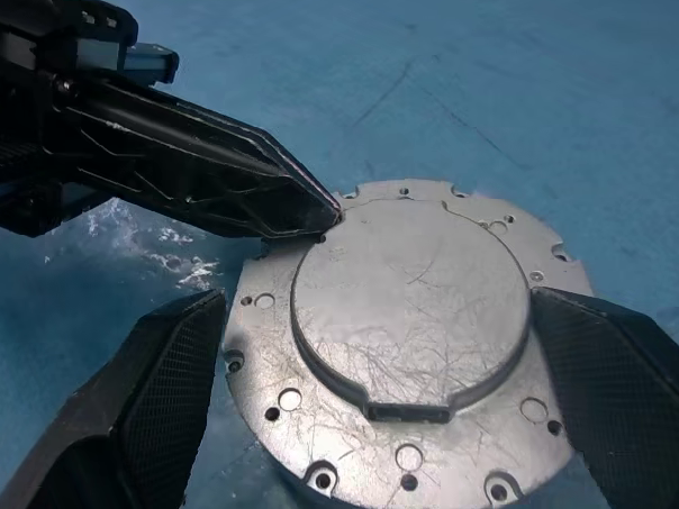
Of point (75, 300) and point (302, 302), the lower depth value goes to point (302, 302).
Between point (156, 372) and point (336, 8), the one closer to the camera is point (156, 372).
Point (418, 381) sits 8.8 cm from the camera.
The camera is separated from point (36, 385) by 14.7 cm.
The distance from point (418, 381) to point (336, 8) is 29.5 cm.
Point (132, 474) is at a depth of 6.1 cm.
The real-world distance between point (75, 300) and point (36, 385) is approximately 3.4 cm.
